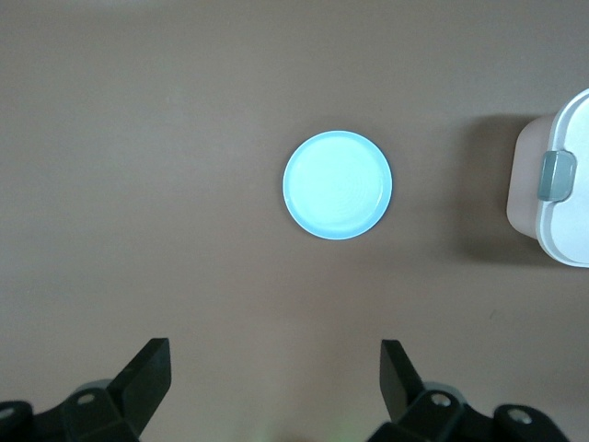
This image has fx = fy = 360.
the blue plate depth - 61.8 cm
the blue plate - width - 18.5 cm
